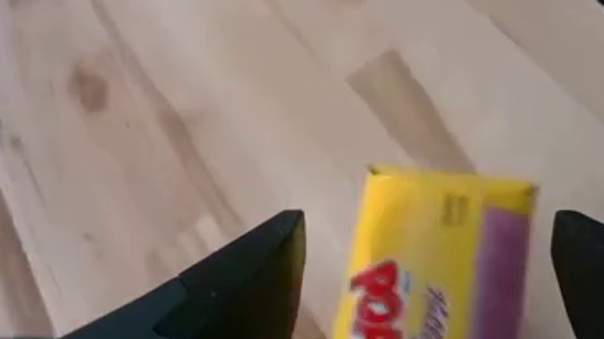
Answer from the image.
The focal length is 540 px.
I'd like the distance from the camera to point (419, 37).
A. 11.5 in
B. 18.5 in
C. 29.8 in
A. 11.5 in
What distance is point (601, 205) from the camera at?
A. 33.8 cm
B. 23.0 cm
B. 23.0 cm
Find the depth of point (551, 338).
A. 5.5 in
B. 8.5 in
B. 8.5 in
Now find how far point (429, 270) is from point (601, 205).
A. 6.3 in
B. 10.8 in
A. 6.3 in
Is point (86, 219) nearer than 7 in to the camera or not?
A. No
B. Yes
A. No
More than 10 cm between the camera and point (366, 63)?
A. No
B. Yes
B. Yes
